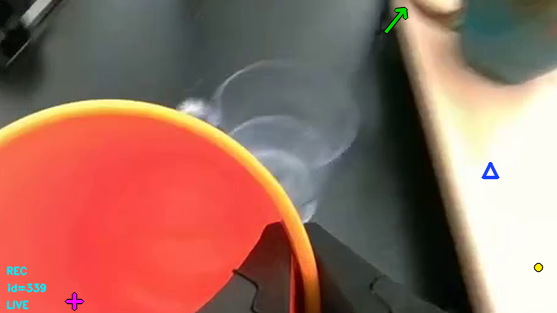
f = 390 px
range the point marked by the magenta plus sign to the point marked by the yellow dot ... 22.6 centimetres
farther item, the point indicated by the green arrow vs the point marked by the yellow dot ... The point indicated by the green arrow
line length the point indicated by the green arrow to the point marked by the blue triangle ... 16.1 centimetres
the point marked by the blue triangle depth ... 24.9 centimetres
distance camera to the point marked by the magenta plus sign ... 11.3 centimetres
